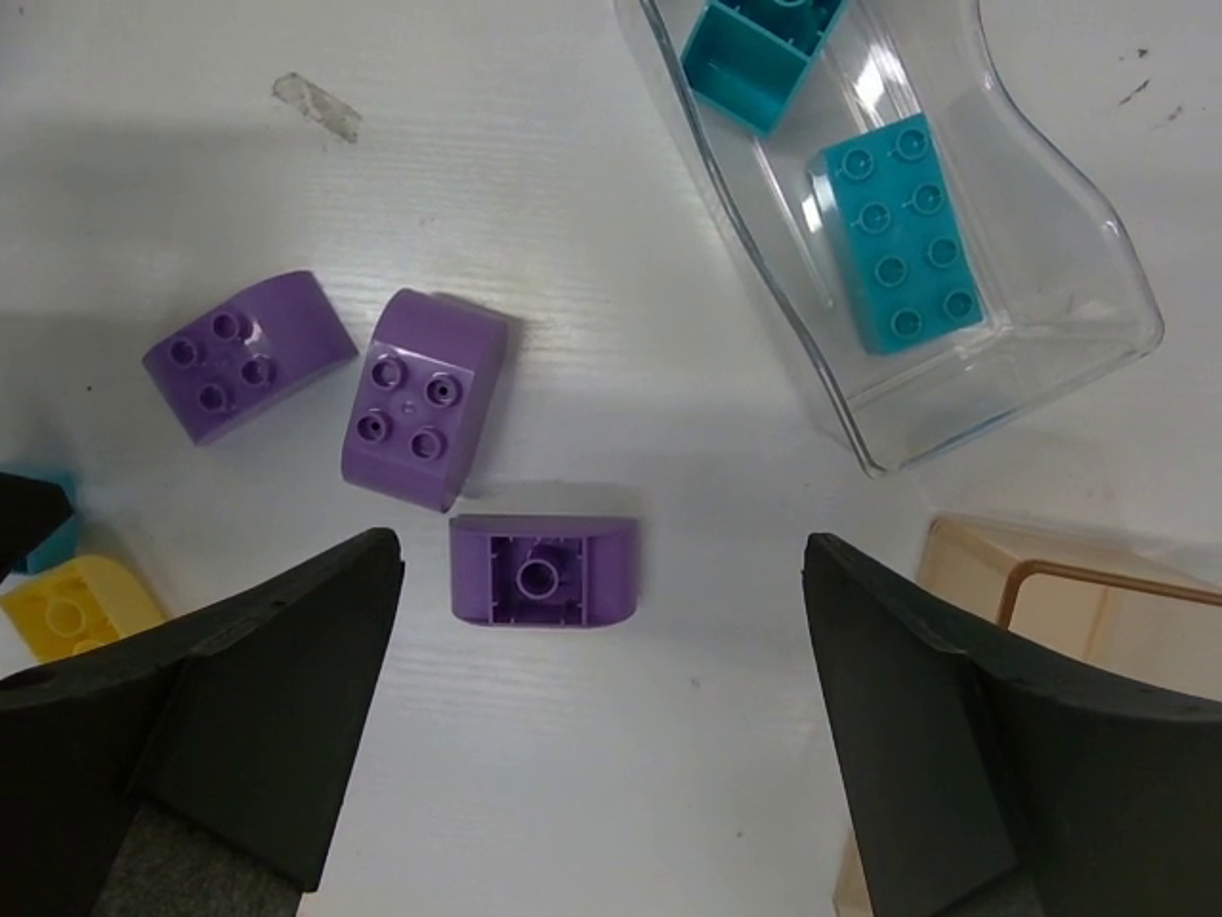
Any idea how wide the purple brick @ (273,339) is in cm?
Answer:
Approx. 3.2 centimeters
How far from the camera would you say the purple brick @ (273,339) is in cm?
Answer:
Approx. 22.9 centimeters
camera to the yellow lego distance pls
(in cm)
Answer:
Approx. 24.1 centimeters
